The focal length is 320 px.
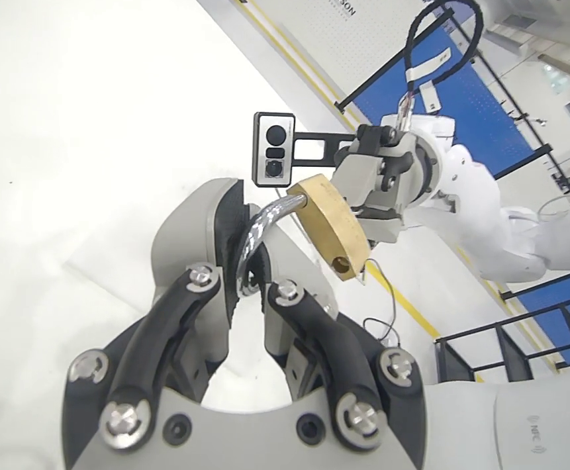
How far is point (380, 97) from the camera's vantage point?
2.955 meters

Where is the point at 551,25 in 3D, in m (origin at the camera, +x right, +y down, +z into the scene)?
(4.427, -3.437, 5.040)

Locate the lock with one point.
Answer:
(328, 226)

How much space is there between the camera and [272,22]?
2.790 meters

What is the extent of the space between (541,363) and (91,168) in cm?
474.4

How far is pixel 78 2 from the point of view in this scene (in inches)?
14.09

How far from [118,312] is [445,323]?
8.947ft

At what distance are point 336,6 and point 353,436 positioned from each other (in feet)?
10.396

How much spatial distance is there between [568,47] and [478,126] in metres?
3.909

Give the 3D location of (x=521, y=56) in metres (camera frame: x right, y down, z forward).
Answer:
(3.904, -2.920, 5.140)

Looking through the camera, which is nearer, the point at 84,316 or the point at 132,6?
the point at 84,316

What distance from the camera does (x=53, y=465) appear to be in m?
0.190

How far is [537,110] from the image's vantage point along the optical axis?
4.804 m

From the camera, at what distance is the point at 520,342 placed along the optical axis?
3.538 meters

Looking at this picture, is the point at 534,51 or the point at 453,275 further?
the point at 534,51

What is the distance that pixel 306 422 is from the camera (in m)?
0.066

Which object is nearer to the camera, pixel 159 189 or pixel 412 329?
pixel 159 189

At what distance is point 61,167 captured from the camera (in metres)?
0.266
